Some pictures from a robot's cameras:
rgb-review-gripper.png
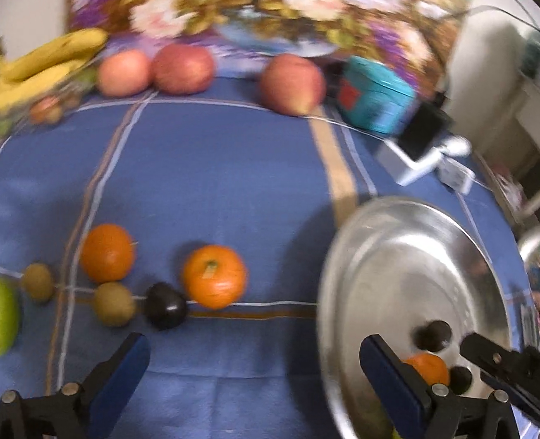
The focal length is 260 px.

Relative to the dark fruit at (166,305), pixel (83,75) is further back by 9.1 centimetres.
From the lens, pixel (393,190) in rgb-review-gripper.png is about 25.4 centimetres away.
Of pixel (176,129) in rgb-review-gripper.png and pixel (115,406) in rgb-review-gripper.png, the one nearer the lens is pixel (115,406) in rgb-review-gripper.png.
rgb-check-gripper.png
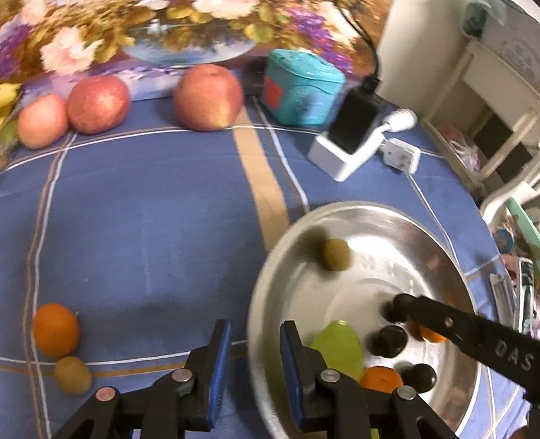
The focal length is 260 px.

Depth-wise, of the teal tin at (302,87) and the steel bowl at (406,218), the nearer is the steel bowl.
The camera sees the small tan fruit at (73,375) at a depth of 9.5 centimetres.
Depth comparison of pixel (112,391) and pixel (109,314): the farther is pixel (109,314).
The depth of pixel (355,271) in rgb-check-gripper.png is 20.6 centimetres.
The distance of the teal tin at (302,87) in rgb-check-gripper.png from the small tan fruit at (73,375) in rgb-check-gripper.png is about 33.0 centimetres.
